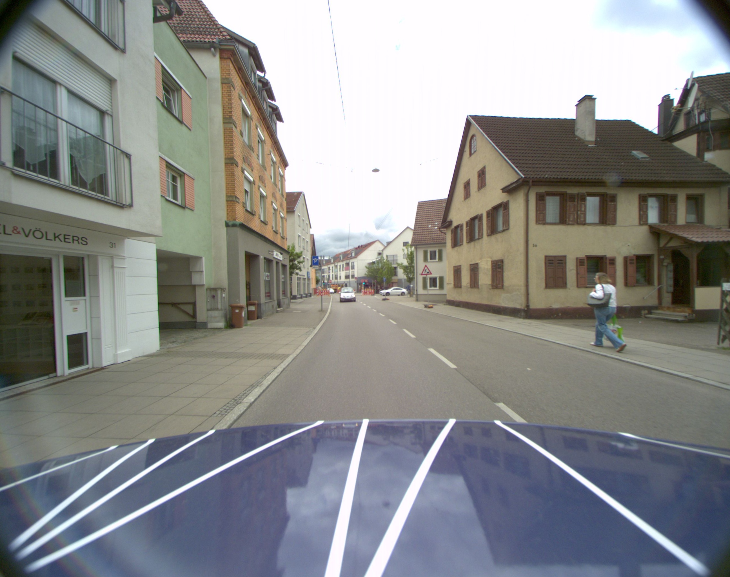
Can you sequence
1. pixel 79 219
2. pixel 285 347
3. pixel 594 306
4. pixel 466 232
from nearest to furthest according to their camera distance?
1. pixel 79 219
2. pixel 594 306
3. pixel 285 347
4. pixel 466 232

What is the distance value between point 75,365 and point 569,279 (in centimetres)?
1557

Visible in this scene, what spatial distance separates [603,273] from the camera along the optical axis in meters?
11.2

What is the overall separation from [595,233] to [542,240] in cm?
246

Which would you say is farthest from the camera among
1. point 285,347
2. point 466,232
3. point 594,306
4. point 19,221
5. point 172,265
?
point 466,232

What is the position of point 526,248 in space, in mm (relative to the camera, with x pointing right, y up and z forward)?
(6728, 1790, 10763)

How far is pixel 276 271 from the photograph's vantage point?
1657cm

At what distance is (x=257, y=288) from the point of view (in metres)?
12.7

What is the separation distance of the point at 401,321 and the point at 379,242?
222ft

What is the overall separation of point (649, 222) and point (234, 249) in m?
18.1

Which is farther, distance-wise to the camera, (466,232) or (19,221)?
(466,232)

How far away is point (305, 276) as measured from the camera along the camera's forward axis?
3687cm

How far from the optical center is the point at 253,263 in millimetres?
12668

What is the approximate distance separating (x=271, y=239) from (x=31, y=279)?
10.2m

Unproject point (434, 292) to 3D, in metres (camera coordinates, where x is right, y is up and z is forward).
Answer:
(6.29, -0.13, 23.62)

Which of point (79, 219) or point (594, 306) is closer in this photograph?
point (79, 219)

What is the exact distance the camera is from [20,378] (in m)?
5.07

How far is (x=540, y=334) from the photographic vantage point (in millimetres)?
8191

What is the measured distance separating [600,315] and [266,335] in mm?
9425

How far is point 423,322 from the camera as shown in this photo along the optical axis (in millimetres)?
11626

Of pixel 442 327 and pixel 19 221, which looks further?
pixel 442 327

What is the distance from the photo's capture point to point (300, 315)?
1511 cm

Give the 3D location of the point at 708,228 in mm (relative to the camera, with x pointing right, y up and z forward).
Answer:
(14809, 2735, 11107)
